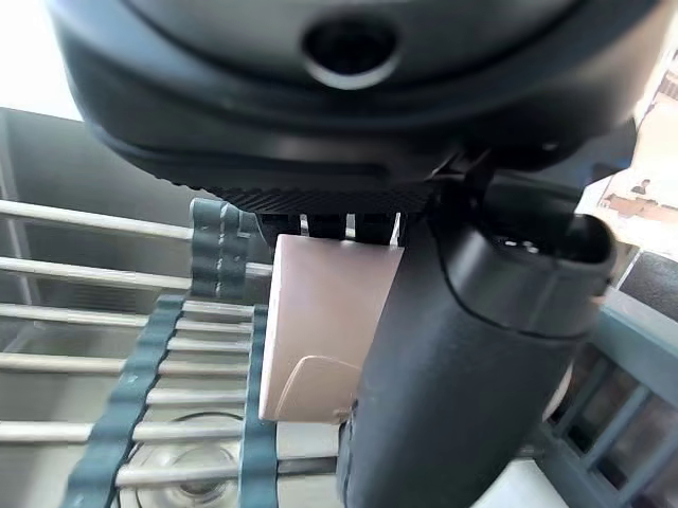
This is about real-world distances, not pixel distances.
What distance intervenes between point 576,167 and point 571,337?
1.32 inches

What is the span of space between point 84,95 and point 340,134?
0.04m

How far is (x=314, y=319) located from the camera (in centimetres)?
10.4

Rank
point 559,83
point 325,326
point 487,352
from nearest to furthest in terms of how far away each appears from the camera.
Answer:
point 559,83, point 487,352, point 325,326

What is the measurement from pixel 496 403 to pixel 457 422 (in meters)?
0.01

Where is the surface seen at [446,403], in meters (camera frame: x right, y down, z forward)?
(0.021, 0.031, 0.073)

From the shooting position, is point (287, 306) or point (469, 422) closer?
point (469, 422)

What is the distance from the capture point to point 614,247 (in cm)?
6.4

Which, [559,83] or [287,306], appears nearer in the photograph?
[559,83]

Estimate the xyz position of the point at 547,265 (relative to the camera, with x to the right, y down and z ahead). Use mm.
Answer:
(35, 0, 58)

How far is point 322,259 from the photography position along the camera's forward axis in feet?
0.36

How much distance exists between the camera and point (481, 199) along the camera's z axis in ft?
0.21

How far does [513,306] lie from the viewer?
0.06 m

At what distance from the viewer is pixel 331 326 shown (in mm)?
103

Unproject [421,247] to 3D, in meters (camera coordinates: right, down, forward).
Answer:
(0.016, -0.005, 0.075)

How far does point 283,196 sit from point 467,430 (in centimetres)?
7.4

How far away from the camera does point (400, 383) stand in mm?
78

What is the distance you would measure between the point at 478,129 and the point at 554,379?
5.4 centimetres

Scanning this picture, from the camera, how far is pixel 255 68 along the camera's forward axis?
45 mm

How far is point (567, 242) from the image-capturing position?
0.221 feet

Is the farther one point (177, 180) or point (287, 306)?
point (287, 306)

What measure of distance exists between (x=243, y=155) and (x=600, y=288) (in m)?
0.07

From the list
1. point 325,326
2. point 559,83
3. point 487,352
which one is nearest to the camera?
point 559,83
